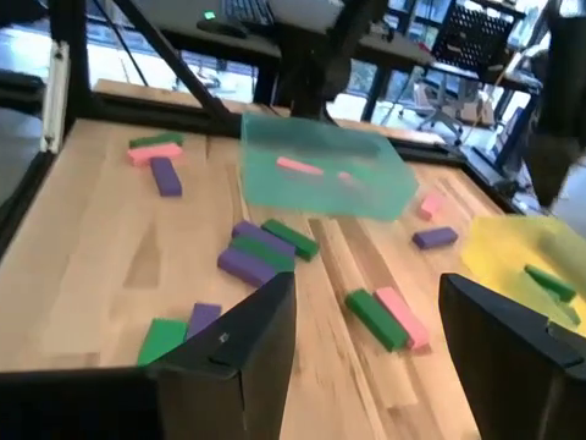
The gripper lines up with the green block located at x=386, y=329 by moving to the right.
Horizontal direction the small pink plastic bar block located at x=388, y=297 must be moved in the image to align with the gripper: left.
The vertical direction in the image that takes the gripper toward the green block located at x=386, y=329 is down.
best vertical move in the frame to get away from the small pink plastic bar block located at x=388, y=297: up
